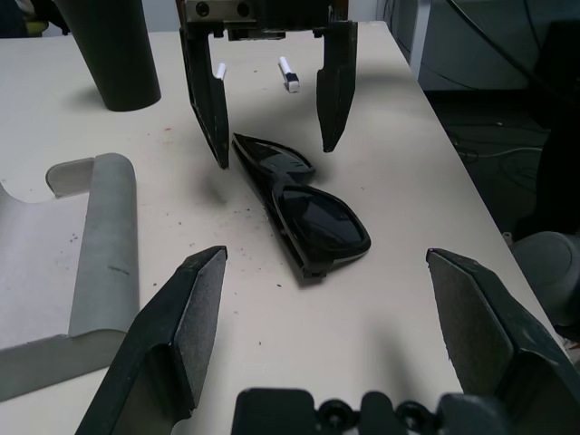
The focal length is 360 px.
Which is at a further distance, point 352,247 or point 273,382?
point 352,247

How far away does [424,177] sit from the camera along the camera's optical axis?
241mm

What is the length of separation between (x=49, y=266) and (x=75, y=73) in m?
0.40

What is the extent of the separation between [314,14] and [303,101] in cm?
17.7

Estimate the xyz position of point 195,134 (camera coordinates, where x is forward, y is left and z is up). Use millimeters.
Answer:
(316, 87, 76)

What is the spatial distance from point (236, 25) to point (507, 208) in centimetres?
133.0

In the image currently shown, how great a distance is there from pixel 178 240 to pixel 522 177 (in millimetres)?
1534

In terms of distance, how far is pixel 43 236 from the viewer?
0.715ft

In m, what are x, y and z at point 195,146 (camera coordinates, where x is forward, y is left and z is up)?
(0.298, 0.082, 0.062)

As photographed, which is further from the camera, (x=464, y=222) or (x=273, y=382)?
(x=464, y=222)

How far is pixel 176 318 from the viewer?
0.265ft

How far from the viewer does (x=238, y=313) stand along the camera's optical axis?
0.549 feet

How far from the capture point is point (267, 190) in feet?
0.72

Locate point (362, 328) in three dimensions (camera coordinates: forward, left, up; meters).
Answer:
(0.156, -0.032, -0.049)

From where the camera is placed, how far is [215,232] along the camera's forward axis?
0.699 feet

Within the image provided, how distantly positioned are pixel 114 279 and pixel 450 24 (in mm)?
1983

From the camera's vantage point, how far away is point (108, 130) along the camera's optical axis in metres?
0.33

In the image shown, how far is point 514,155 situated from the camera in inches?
59.08

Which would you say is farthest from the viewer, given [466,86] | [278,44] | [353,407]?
[466,86]

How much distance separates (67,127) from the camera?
13.63 inches

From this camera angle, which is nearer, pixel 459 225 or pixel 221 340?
pixel 221 340

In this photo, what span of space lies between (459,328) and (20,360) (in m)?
0.16

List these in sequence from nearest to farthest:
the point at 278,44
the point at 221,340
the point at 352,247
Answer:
1. the point at 221,340
2. the point at 352,247
3. the point at 278,44
